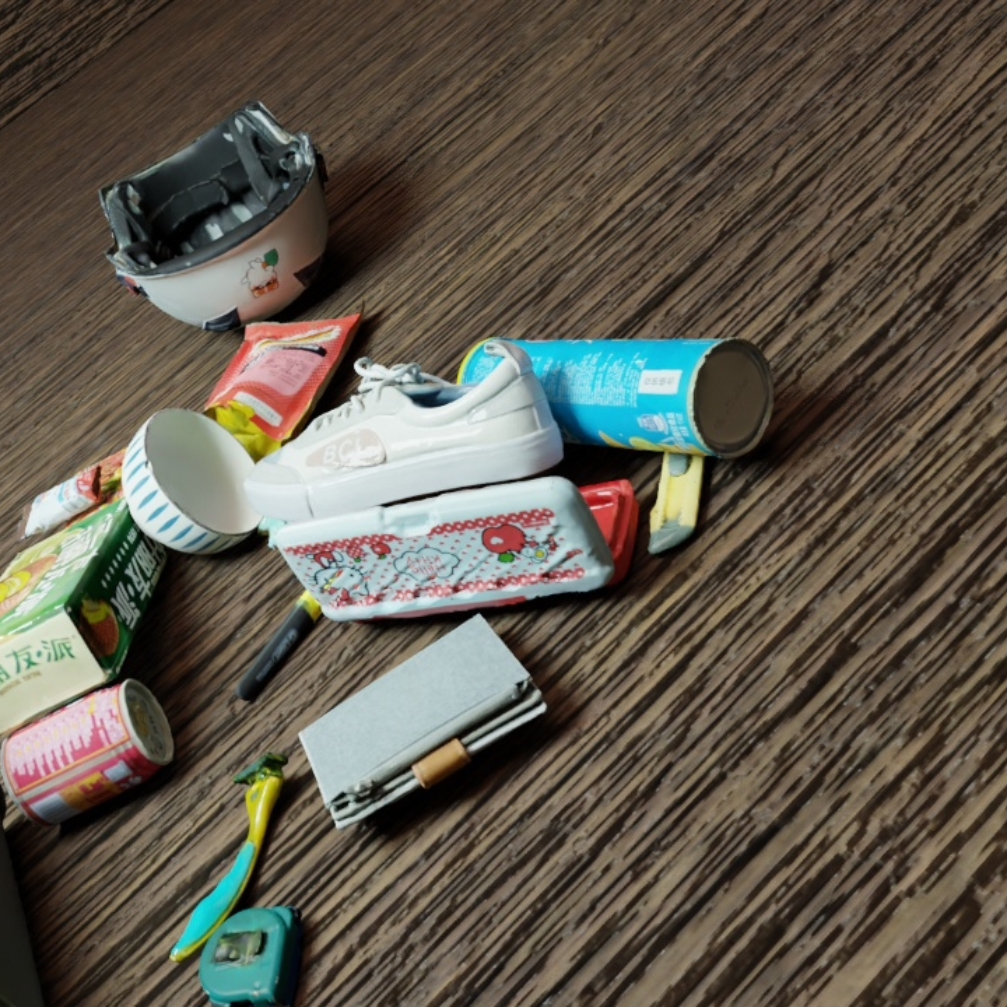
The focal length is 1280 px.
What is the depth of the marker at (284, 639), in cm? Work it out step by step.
Edges: (316, 599), (242, 700)
Real span parallel to the image plane ≈ 8.4 cm
Span in pixels = sqrt((316 - 242)^2 + (700 - 599)^2) = 125 px
Depth = focal length * real span / span in pixels = 1280 * 8.4 / 125 = 86.0 cm
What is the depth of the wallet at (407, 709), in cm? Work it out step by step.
Edges: (319, 790), (520, 662)
Real span parallel to the image plane ≈ 13.3 cm
Span in pixels = sqrt((520 - 319)^2 + (790 - 662)^2) = 238 px
Depth = focal length * real span / span in pixels = 1280 * 13.3 / 238 = 71.5 cm
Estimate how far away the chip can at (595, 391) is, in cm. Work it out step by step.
Edges: (457, 381), (773, 381)
Real span parallel to the image plane ≈ 20.0 cm
Span in pixels = 773 - 457 = 316 px
Depth = focal length * real span / span in pixels = 1280 * 20.0 / 316 = 81.0 cm
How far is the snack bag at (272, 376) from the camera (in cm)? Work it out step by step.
Edges: (328, 319), (254, 459)
Real span parallel to the image plane ≈ 13.7 cm
Span in pixels = sqrt((328 - 254)^2 + (459 - 319)^2) = 158 px
Depth = focal length * real span / span in pixels = 1280 * 13.7 / 158 = 111.0 cm
